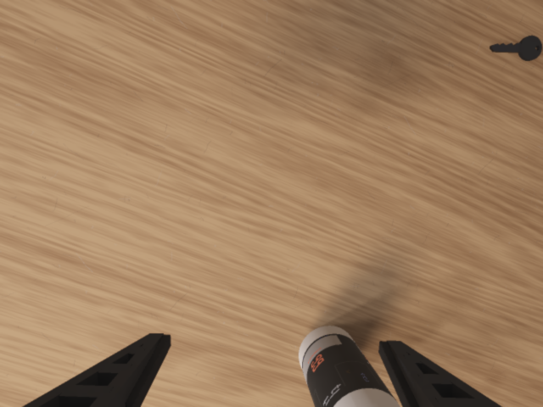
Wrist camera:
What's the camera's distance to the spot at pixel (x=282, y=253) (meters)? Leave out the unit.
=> 0.290
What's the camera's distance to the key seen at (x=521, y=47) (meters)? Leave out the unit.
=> 0.293
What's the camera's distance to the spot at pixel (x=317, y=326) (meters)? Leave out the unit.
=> 0.300
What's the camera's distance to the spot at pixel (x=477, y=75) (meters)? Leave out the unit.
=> 0.294
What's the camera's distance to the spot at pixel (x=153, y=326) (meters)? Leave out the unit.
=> 0.284
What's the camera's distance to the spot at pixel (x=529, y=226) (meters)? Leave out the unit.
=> 0.314
